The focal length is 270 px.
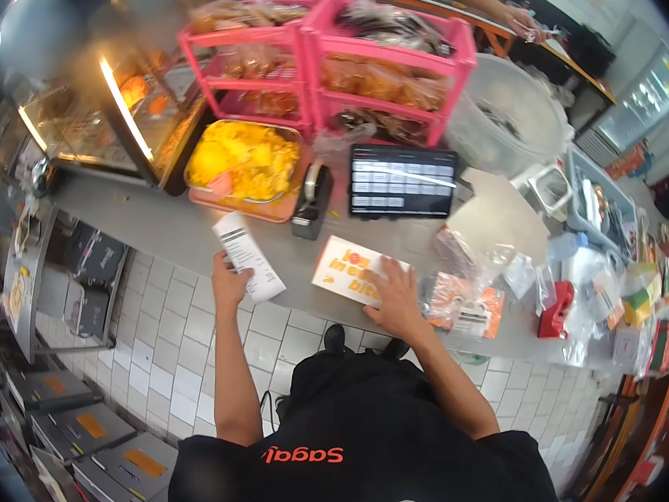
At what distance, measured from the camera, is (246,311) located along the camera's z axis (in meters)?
1.41

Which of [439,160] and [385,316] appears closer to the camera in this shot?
[385,316]

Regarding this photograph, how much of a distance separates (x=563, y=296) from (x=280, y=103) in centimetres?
91.1

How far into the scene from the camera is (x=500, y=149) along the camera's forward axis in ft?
1.68

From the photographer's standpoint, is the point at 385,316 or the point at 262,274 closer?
the point at 385,316

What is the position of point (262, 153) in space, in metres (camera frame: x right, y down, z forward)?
(-0.164, -0.222, 0.557)

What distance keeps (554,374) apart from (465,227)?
1730mm

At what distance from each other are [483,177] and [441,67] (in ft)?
0.83

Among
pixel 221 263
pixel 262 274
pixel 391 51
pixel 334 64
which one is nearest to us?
pixel 391 51

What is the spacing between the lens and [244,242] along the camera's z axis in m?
0.58

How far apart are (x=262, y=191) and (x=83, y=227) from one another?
4.082 ft

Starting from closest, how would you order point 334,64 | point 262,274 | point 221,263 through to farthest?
point 334,64
point 221,263
point 262,274

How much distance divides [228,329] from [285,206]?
0.32 meters

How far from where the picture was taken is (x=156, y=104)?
1.619ft

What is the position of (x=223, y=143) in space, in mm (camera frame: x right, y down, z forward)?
(-275, -265, 576)

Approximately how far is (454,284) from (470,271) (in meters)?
0.04

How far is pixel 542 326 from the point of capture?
1.720 ft

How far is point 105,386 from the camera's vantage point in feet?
4.46

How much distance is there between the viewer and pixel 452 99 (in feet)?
1.32

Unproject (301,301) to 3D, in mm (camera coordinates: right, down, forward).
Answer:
(-74, 114, 585)

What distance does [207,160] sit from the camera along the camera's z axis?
0.58 m

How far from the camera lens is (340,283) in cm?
53.3
